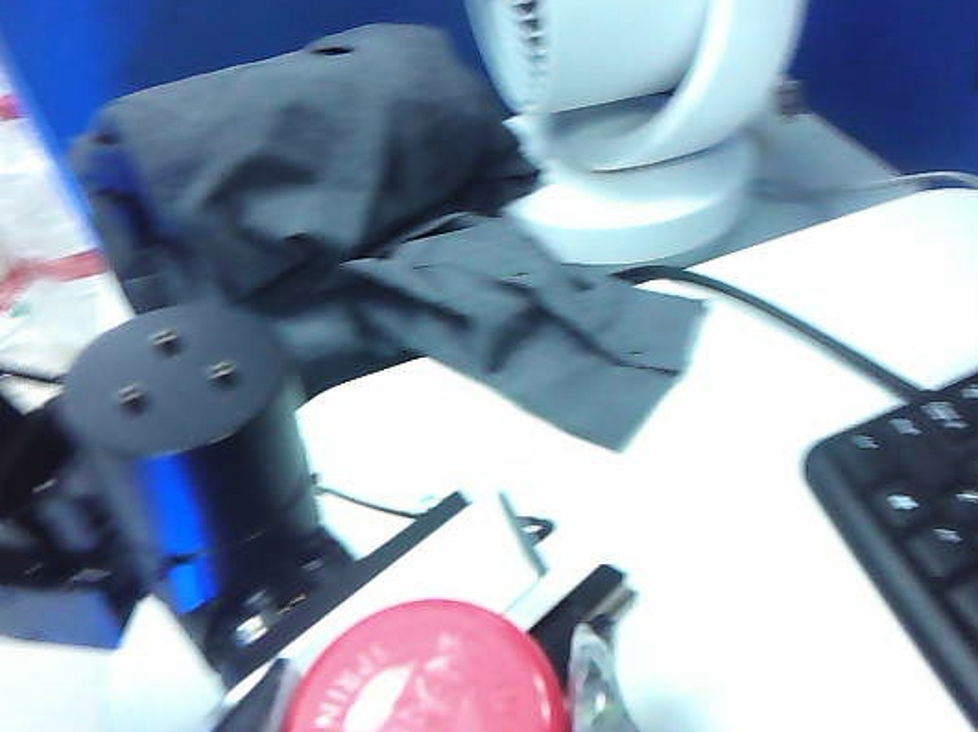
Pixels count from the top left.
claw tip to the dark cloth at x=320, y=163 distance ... 15.5 inches.
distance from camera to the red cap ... 3.6 inches.
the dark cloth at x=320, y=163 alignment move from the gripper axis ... 4.1 inches left, 2.8 inches down.
